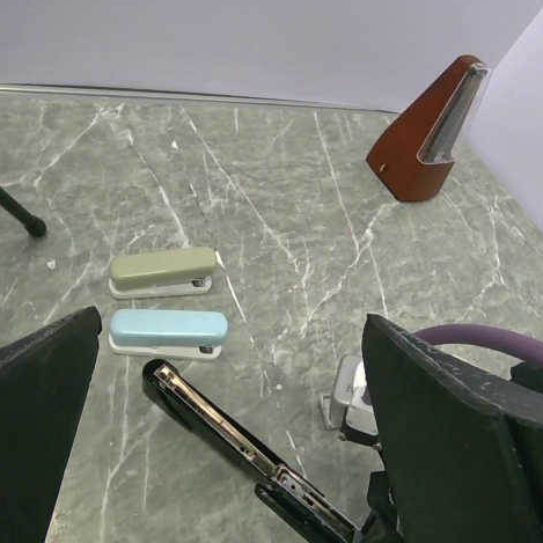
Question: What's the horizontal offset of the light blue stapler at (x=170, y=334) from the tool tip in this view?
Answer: Left: 0.063 m

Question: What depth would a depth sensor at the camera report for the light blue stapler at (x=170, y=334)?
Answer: 0.401 m

